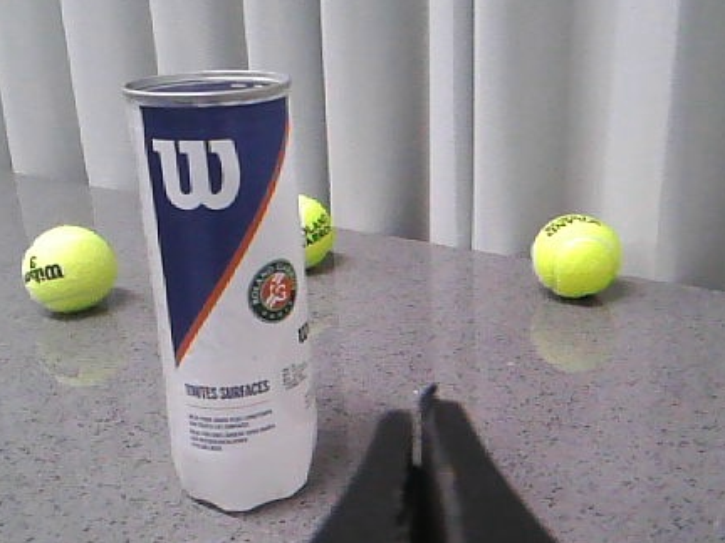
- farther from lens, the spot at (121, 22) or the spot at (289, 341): spot at (121, 22)
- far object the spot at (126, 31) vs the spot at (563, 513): spot at (126, 31)
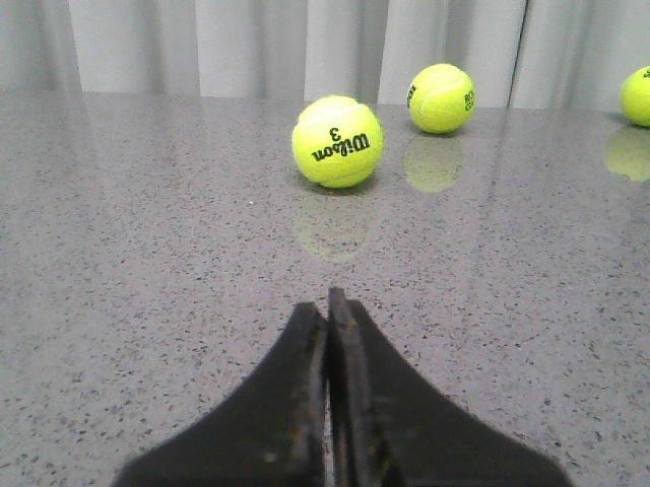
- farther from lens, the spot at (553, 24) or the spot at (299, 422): spot at (553, 24)
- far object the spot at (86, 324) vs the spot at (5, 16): spot at (5, 16)
